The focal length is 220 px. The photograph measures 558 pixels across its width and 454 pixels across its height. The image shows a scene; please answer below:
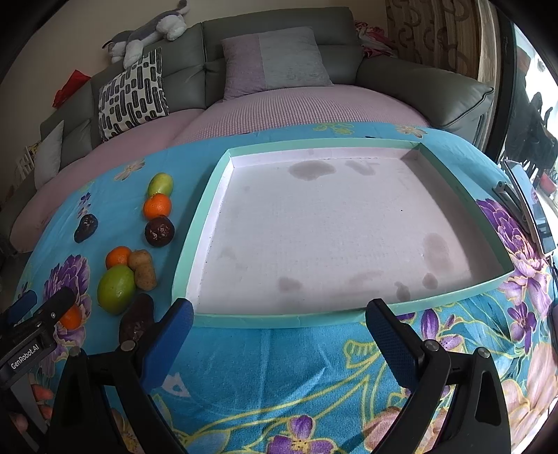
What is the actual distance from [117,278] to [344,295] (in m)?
0.197

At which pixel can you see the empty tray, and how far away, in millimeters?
[244,320], 123 millimeters

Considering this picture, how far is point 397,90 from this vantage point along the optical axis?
1.672ft

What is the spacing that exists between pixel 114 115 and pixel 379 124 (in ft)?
3.311

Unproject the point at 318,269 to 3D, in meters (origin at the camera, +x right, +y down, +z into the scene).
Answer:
(0.033, 0.023, 0.168)

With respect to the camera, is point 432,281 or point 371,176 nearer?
point 432,281

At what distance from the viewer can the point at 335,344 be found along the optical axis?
0.129m

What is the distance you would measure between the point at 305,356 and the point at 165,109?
97.7cm

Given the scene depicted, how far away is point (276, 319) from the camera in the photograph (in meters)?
0.121

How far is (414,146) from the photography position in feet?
0.815

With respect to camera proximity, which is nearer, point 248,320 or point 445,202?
point 248,320

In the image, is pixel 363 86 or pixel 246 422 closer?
pixel 246 422

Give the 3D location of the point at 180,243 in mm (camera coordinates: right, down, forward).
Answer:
(-102, 3, 209)

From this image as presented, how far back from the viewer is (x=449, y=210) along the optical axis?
0.189 m

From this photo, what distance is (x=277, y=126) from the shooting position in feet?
1.378

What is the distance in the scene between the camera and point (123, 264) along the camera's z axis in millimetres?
177

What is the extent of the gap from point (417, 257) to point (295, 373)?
13.8cm

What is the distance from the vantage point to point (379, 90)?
0.596m
